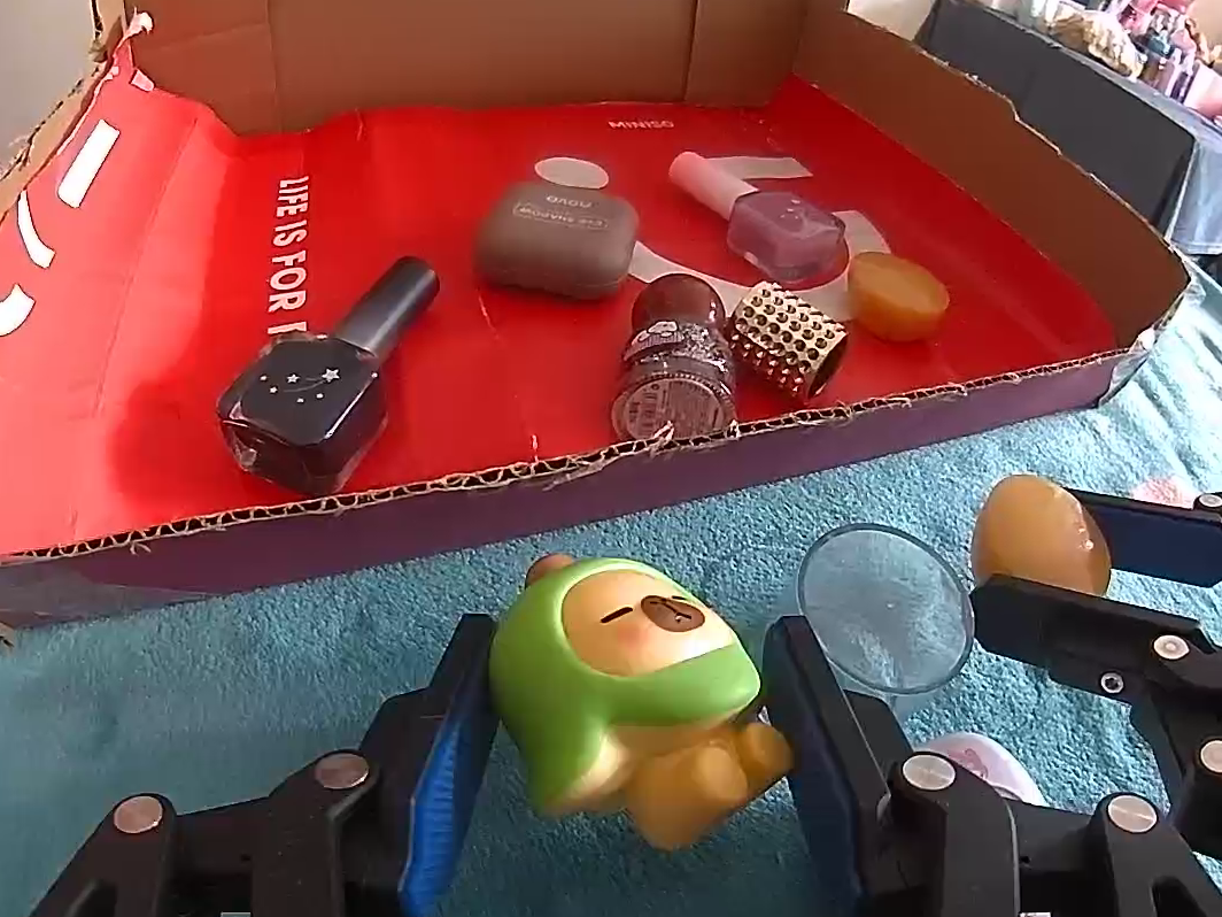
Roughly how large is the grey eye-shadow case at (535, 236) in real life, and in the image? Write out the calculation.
Actual size ≈ 4.8 cm
Opposite edges: (480, 226), (633, 254)
Apparent size = √((633 - 480)² + (254 - 226)²) = 156 px
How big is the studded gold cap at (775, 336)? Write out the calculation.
Actual size ≈ 3.3 cm
Opposite edges: (734, 311), (834, 373)
Apparent size = √((834 - 734)² + (373 - 311)²) = 118 px
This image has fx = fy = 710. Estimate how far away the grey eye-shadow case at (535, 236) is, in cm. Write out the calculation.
Depth = focal length · actual size / apparent size = 710 · 4.8 / 156 = 21.8 cm
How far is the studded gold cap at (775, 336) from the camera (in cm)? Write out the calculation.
Depth = focal length · actual size / apparent size = 710 · 3.3 / 118 = 19.9 cm
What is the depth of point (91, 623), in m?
0.125
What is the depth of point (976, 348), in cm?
23.5
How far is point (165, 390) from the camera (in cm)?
16.6
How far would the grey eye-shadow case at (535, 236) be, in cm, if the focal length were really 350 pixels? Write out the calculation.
Depth = focal length · actual size / apparent size = 350 · 4.8 / 156 = 10.8 cm
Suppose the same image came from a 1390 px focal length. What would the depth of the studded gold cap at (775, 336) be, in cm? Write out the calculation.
Depth = focal length · actual size / apparent size = 1390 · 3.3 / 118 = 38.9 cm
